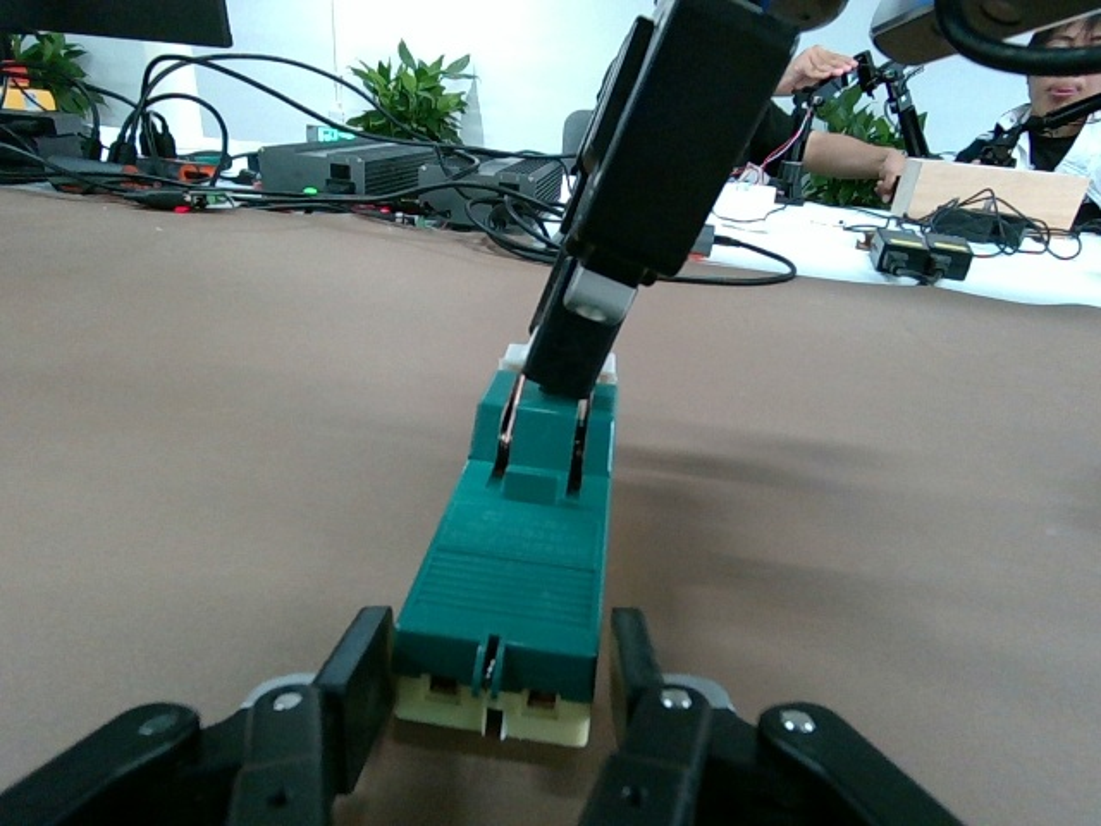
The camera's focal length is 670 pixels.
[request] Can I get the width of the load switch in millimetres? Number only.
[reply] 42
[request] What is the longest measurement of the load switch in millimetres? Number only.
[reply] 98
